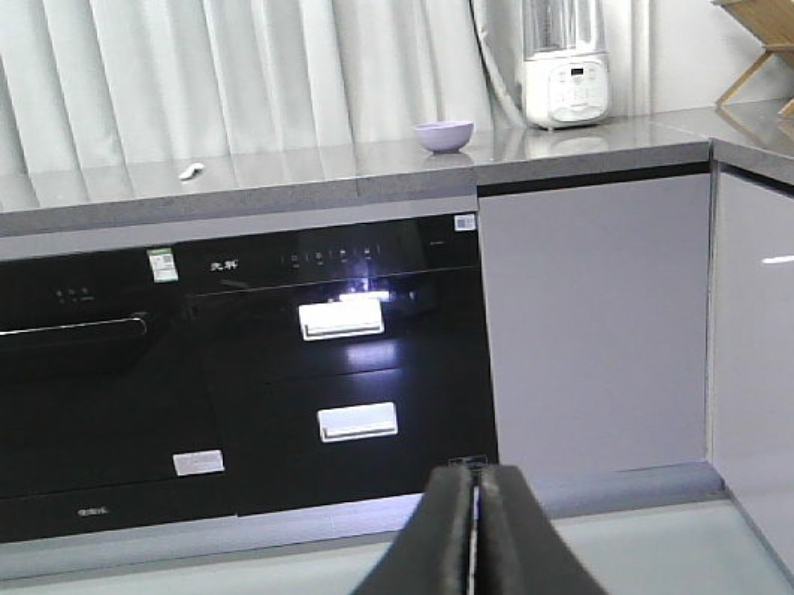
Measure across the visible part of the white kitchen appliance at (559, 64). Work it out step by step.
True size: about 20.9 cm
Endpoints: (524, 64), (607, 64)
Size in pixels = 607 - 524 = 83 px
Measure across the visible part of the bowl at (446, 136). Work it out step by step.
True size: about 11.5 cm
Endpoints: (416, 136), (470, 136)
Size in pixels = 470 - 416 = 54 px
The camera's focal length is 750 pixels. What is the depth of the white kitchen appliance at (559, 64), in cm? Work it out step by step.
Depth = focal length * true size / size in pixels = 750 * 20.9 / 83 = 188.9 cm
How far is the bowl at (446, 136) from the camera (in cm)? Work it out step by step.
Depth = focal length * true size / size in pixels = 750 * 11.5 / 54 = 159.7 cm
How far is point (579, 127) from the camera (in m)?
1.851
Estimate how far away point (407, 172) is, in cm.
141.7
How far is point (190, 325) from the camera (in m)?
1.507
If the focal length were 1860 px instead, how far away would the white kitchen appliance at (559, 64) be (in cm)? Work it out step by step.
Depth = focal length * true size / size in pixels = 1860 * 20.9 / 83 = 468.4 cm
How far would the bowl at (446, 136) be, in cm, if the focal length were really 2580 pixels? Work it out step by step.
Depth = focal length * true size / size in pixels = 2580 * 11.5 / 54 = 549.4 cm
